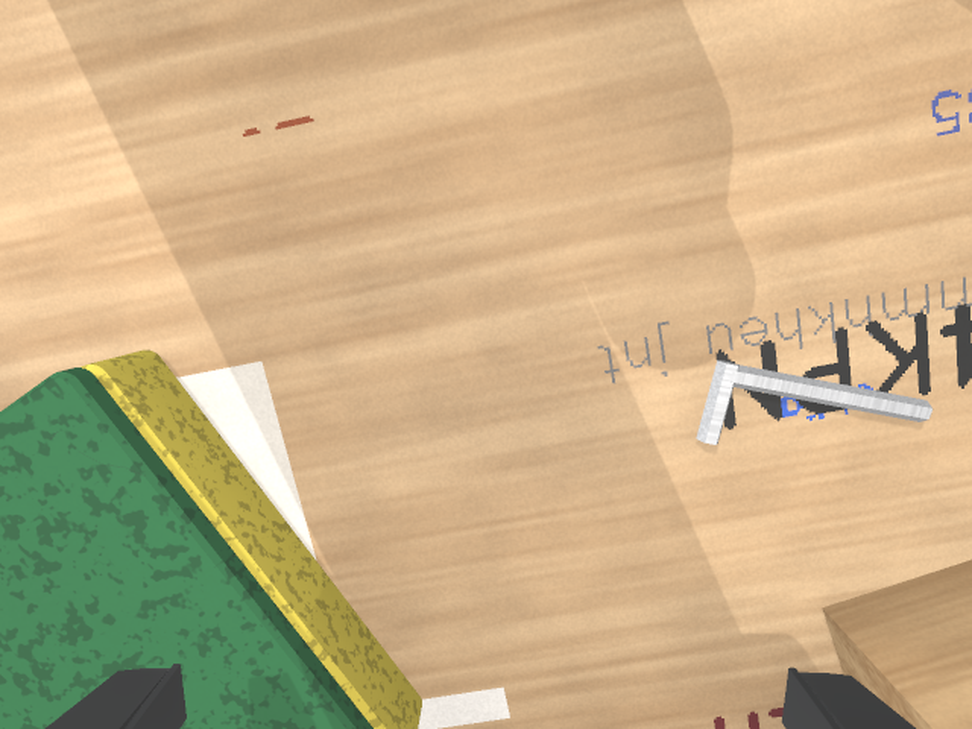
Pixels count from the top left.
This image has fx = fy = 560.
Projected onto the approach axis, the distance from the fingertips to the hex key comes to 4.1 cm.
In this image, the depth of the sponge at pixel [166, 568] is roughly 10.5 cm.
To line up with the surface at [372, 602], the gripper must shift left.
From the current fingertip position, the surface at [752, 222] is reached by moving 5.6 cm to the right, 7.3 cm up and 4.6 cm forward.
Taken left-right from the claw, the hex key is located 6.6 cm to the right.
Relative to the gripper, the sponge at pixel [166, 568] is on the left.
